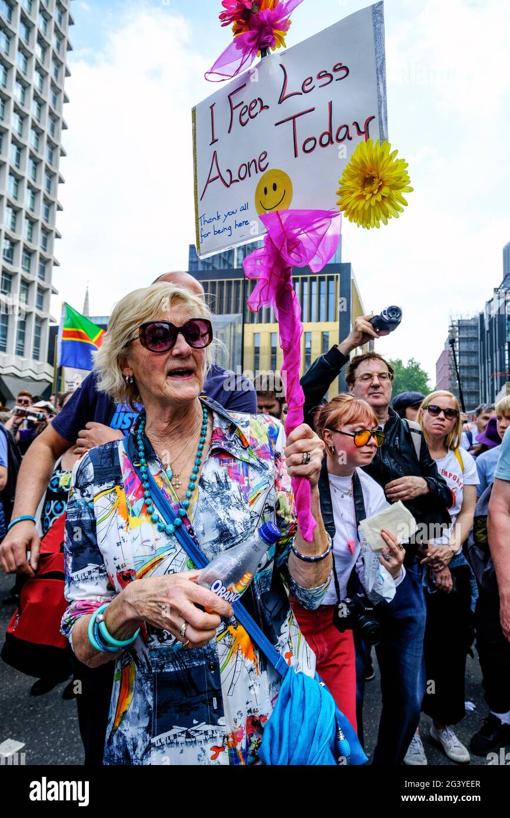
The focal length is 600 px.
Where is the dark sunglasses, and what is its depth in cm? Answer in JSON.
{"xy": [170, 332], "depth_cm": 106.1}
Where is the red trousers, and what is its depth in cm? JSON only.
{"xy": [331, 654], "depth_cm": 146.5}
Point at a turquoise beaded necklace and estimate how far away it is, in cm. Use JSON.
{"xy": [191, 482], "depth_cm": 100.9}
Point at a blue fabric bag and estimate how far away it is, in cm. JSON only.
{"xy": [298, 695], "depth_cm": 93.3}
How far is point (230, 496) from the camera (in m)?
1.000
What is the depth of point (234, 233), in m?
1.295
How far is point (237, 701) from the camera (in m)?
0.934
